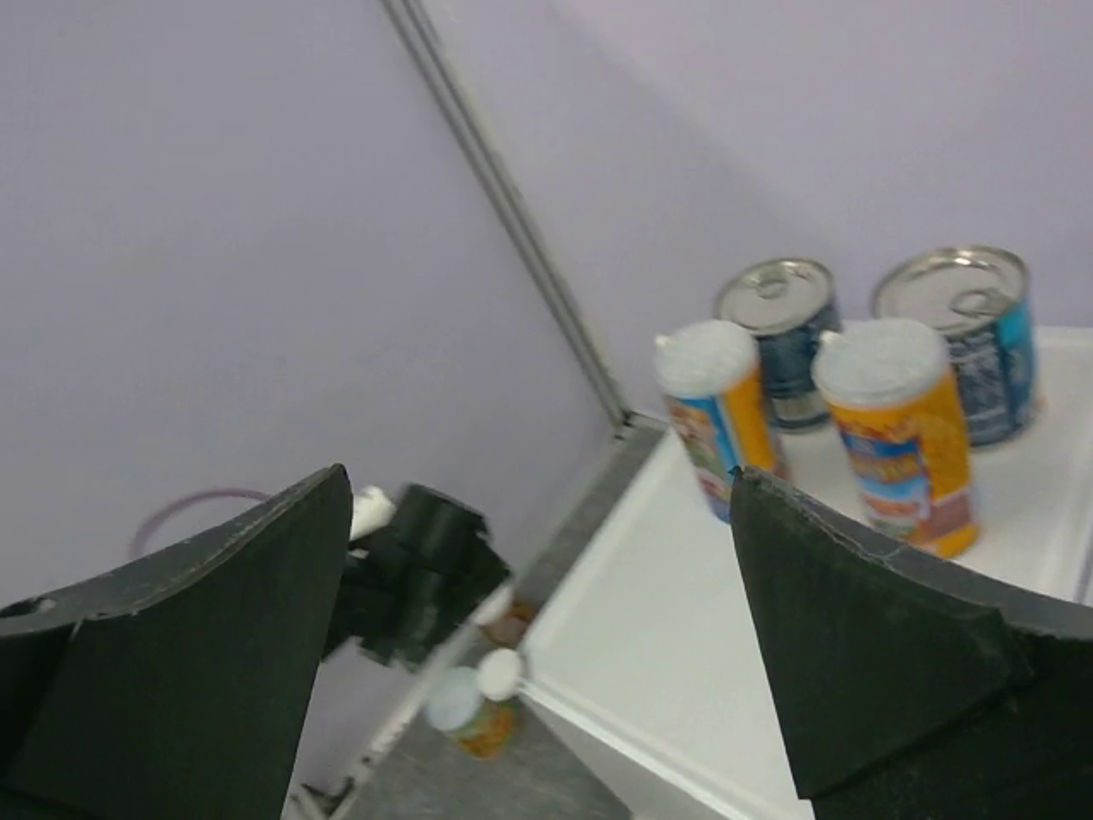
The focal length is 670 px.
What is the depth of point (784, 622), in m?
0.114
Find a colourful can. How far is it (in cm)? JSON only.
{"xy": [885, 380], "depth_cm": 33.9}
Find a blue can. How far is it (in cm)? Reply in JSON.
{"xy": [969, 289], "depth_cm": 40.5}
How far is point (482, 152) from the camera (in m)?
0.888
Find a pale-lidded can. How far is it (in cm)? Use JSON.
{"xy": [779, 299], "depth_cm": 48.9}
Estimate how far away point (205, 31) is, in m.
0.673
